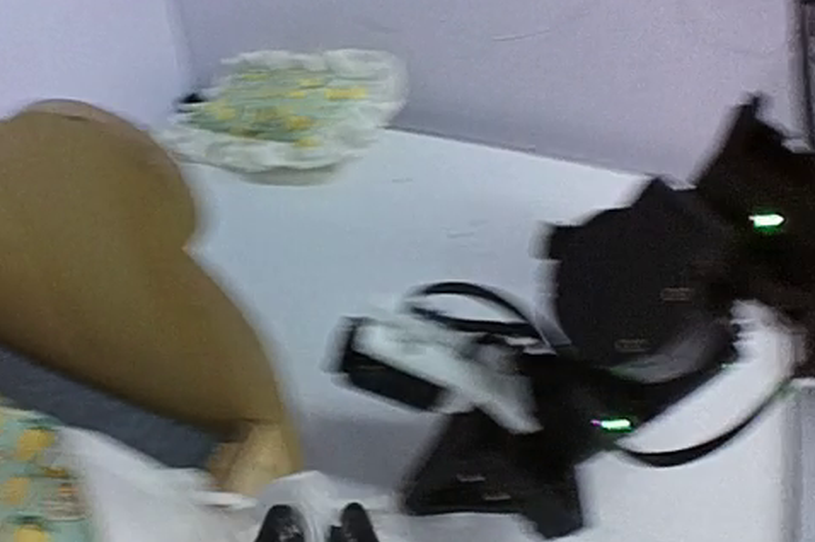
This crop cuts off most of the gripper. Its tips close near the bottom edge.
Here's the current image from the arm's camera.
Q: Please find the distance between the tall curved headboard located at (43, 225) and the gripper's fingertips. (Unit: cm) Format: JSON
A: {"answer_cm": 20.1}
